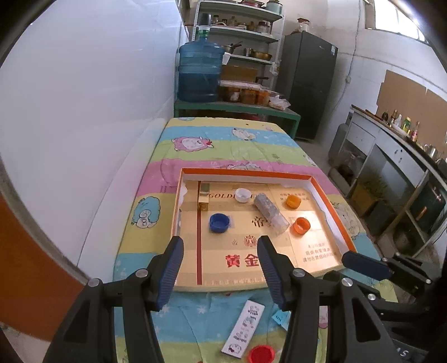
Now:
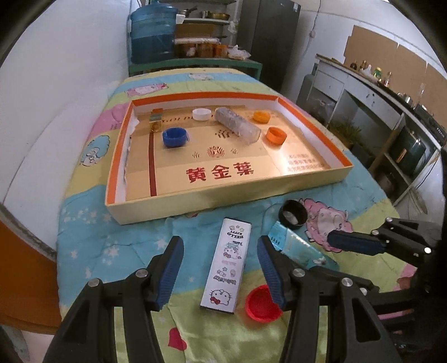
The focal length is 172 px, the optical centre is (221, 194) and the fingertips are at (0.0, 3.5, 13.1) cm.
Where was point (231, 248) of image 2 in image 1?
[248, 320]
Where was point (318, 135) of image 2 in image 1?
[336, 222]
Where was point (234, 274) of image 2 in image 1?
[246, 337]
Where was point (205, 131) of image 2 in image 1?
[244, 217]
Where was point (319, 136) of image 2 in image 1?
[337, 222]
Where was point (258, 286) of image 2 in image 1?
[260, 344]
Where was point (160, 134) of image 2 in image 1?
[206, 214]
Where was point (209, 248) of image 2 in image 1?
[233, 317]
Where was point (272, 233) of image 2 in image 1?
[277, 313]
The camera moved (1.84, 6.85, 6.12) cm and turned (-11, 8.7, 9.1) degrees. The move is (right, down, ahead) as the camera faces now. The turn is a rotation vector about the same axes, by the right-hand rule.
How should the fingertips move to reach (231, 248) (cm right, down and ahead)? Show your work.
Match in image 1: (248, 320)
Lens distortion: too large to triangulate
Estimated depth ≈ 13.0 cm
Right of the camera = (x − centre x) × depth ÷ focal length = (231 − 221) × 13.0 ÷ 172 = 0.8 cm
Down from the camera = (y − centre y) × depth ÷ focal length = (248 − 194) × 13.0 ÷ 172 = 4.1 cm
From the fingertips = (right, down, depth) − fingertips = (0.8, 4.1, 13.0) − (0.0, 3.5, 13.1) = (0.8, 0.6, -0.1) cm
Between the fingers? yes
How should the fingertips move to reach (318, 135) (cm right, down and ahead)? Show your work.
Match in image 1: (336, 222)
Lens distortion: too large to triangulate
Estimated depth ≈ 24.5 cm
Right of the camera ≈ 16.4 cm
Down from the camera ≈ -10.1 cm
From the fingertips = (right, down, depth) − fingertips = (16.4, -10.1, 24.5) − (0.0, 3.5, 13.1) = (16.4, -13.6, 11.4) cm
Between the fingers? no
